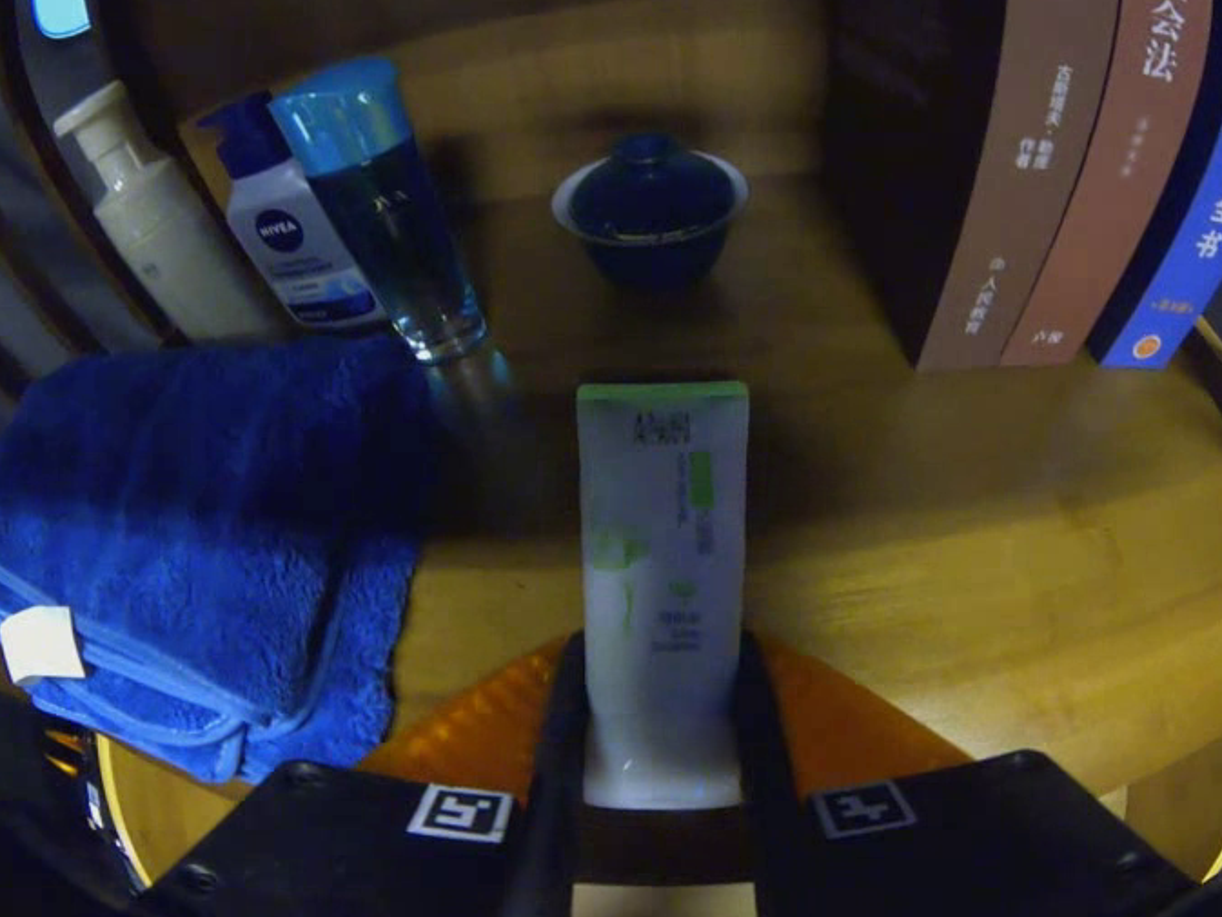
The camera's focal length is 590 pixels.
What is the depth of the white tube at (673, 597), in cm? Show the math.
Actual span: about 3.2 cm
Edges: (585, 597), (743, 597)
Apparent span = 743 - 585 = 158 px
Distance from the camera = focal length * actual span / apparent span = 590 * 3.2 / 158 = 11.9 cm
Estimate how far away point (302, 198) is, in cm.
18.3
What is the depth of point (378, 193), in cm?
16.5
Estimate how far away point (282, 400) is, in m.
0.147
